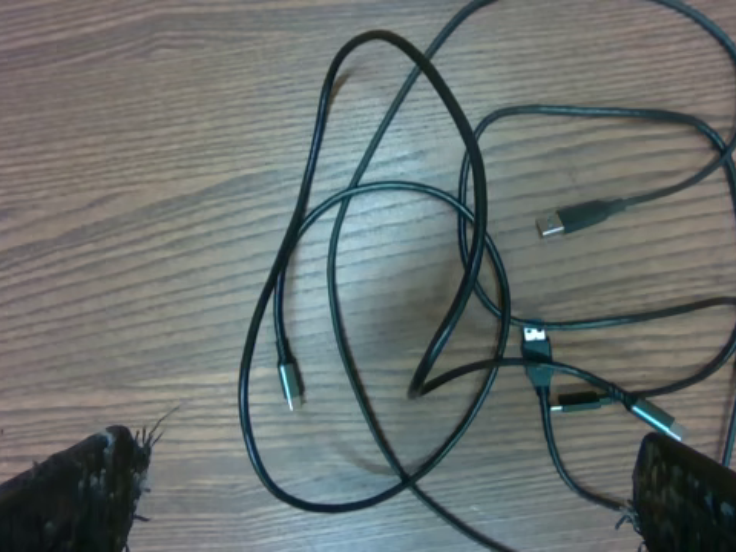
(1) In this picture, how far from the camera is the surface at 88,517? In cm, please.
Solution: Its depth is about 8.1 centimeters.
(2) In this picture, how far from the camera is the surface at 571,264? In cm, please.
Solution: Its depth is about 29.1 centimeters.
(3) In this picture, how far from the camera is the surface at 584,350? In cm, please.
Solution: Its depth is about 29.4 centimeters.
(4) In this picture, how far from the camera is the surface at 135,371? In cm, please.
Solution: Its depth is about 32.3 centimeters.
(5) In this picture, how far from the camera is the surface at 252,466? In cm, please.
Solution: Its depth is about 32.1 centimeters.
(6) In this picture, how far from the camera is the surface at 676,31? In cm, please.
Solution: Its depth is about 27.4 centimeters.
